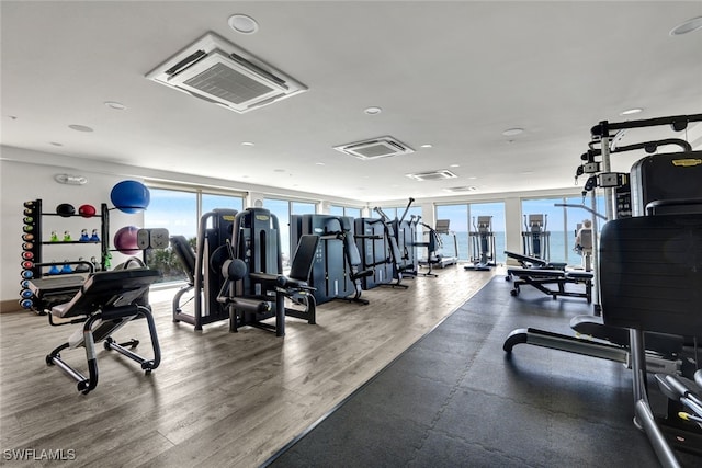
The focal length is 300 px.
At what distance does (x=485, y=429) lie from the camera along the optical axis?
73.4 inches

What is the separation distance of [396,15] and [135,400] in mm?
3281

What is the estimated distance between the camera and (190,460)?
1.63m

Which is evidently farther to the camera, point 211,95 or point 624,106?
point 624,106

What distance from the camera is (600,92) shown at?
3.17 meters

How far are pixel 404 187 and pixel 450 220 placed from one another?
2.54 meters

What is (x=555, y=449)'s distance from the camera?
1679mm

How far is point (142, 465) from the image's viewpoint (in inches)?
63.1

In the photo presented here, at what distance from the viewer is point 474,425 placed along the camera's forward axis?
189cm

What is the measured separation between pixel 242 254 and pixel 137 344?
148 centimetres

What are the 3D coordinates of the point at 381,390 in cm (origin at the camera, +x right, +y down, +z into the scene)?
(23, 119, 231)

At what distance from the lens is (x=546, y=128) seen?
4309 millimetres

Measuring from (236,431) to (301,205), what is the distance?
949cm

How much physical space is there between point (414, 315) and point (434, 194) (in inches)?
322

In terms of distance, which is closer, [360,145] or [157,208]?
[360,145]

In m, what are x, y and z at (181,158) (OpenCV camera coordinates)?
(-3.14, -1.40, 5.62)

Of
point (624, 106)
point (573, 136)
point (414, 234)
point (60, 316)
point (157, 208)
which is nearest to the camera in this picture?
point (60, 316)

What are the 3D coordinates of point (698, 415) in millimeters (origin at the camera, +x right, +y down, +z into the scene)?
(1538, 807, 1345)

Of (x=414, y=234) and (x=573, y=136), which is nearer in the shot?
(x=573, y=136)

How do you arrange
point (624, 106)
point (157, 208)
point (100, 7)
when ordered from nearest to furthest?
point (100, 7)
point (624, 106)
point (157, 208)

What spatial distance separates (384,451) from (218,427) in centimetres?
103

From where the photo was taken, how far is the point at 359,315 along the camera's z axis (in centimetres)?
449

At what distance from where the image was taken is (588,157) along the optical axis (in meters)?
3.22
